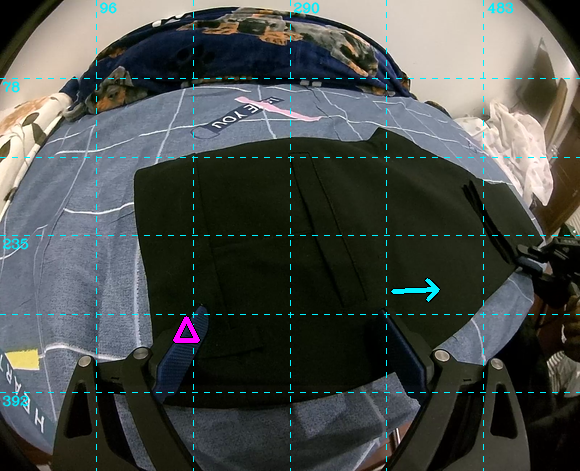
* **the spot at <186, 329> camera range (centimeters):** 8.3
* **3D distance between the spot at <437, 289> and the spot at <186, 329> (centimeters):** 16.0
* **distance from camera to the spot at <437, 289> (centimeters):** 13.4
